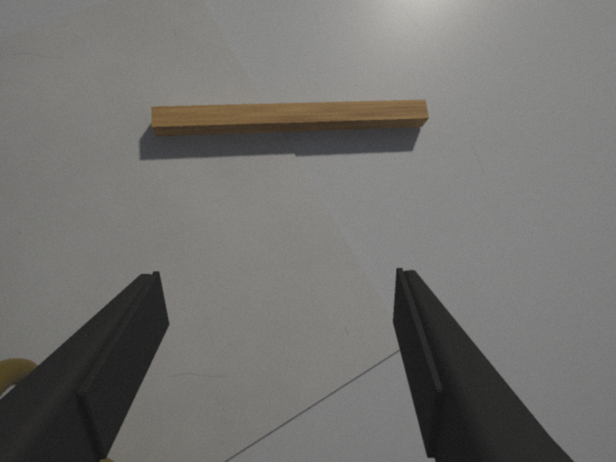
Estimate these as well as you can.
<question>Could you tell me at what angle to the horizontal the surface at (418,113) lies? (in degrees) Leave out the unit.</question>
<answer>0</answer>
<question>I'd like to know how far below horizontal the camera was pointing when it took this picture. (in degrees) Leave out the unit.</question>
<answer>74</answer>
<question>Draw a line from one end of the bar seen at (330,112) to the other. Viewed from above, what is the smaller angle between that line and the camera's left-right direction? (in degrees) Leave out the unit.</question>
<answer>6</answer>
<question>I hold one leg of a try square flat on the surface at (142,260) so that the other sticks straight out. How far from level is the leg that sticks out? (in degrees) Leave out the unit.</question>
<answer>90</answer>
